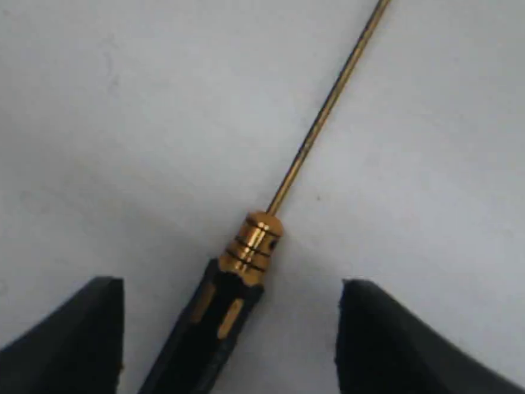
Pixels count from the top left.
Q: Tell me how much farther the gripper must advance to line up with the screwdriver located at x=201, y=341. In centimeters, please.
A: roughly 2.7 cm
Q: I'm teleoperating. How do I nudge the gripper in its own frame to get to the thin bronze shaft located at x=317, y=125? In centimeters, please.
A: 2.7 cm to the right / 3.0 cm up / 6.1 cm forward
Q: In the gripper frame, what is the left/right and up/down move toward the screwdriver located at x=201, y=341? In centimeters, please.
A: 0.8 cm to the left / 2.6 cm down
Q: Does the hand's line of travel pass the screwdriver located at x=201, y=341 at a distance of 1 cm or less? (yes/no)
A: no
